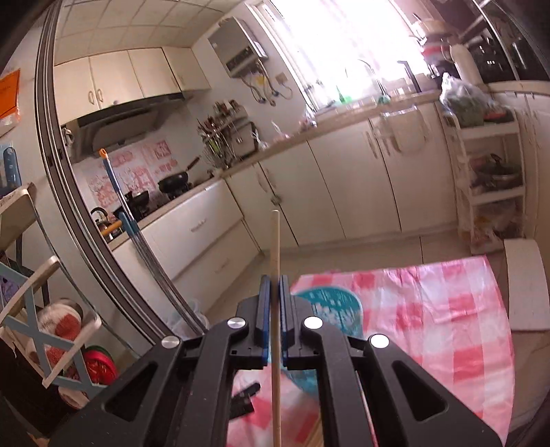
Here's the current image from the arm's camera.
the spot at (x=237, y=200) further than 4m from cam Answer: nope
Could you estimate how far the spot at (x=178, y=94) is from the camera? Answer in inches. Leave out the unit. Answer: 50.6
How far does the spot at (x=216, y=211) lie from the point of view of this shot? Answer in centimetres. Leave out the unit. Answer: 146.5
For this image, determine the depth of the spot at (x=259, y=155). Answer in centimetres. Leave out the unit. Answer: 133.4
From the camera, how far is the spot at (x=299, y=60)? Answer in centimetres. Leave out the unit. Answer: 127.2
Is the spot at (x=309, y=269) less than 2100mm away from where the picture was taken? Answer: yep
